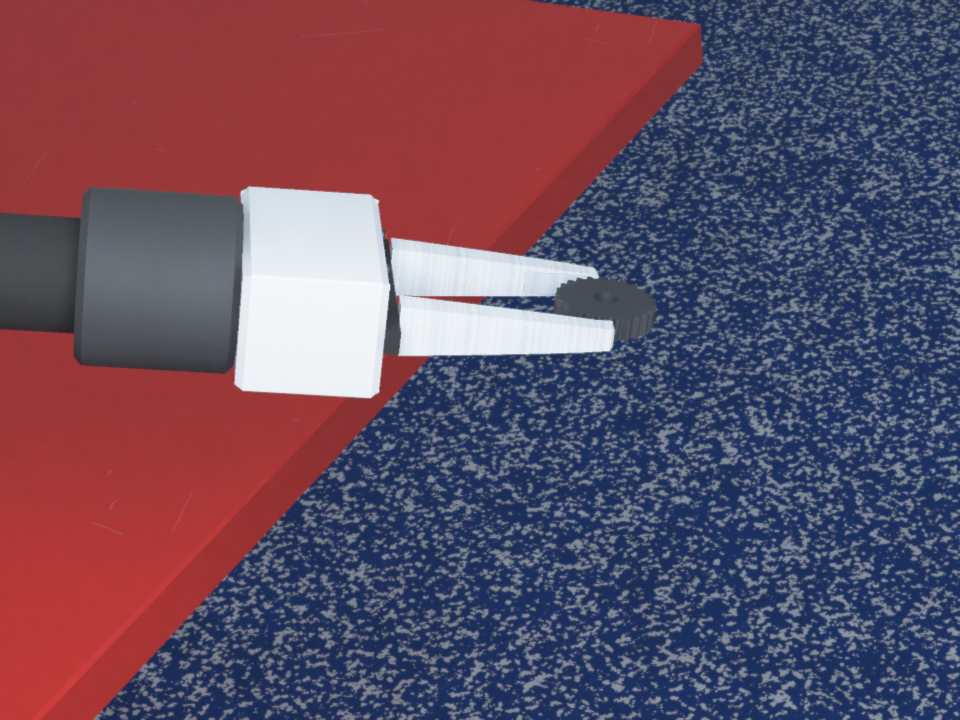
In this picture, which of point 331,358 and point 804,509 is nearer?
point 331,358

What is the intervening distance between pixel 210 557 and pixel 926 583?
1258 millimetres

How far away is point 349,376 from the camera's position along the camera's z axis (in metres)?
1.066

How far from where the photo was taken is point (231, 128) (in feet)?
5.499

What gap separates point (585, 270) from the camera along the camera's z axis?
3.709 feet

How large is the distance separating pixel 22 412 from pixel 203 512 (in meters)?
0.143

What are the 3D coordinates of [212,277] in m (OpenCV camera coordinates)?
(-0.101, -0.031, 1.056)

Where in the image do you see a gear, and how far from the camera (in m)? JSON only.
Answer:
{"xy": [608, 305], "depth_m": 1.102}

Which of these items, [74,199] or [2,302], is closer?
[2,302]

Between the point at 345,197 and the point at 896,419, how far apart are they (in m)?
1.631

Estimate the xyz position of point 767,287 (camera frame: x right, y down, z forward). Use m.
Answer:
(0.300, -0.076, 2.911)

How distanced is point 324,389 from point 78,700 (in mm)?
249

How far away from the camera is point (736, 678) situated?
236.7cm

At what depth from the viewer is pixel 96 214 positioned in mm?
1059

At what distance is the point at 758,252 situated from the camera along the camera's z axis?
297.4 centimetres

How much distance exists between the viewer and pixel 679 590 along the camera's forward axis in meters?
2.479

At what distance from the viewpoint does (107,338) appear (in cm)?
106.1
